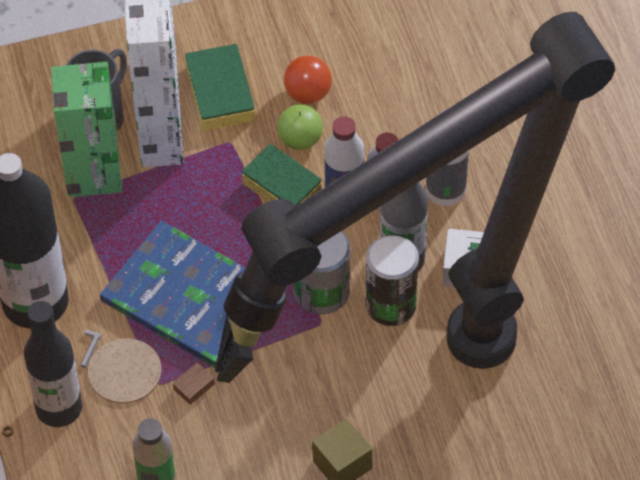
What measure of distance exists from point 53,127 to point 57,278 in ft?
1.02

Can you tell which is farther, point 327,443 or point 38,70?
point 38,70

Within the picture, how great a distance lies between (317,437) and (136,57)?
0.54 m

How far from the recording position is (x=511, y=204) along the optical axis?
2972 mm

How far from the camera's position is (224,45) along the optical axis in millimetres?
3509

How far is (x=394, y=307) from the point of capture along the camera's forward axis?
321.2 centimetres

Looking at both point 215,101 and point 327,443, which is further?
point 215,101

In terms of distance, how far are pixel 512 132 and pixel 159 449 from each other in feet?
2.35

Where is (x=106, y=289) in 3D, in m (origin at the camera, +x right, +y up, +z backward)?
(-0.278, -0.064, -3.269)

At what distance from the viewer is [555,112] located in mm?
2836

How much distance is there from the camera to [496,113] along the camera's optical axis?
2803 mm

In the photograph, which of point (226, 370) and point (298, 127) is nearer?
point (226, 370)

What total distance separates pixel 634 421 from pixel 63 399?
718mm

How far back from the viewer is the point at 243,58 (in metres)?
3.50

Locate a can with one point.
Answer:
[327, 278]

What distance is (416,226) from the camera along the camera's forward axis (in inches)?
126.12

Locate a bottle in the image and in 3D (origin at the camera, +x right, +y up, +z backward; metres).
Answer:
(51, 369), at (-0.327, -0.158, -3.061)

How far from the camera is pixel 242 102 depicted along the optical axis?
11.205ft

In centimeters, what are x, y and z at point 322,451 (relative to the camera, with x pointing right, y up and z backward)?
(0.3, -26.0, -309.5)
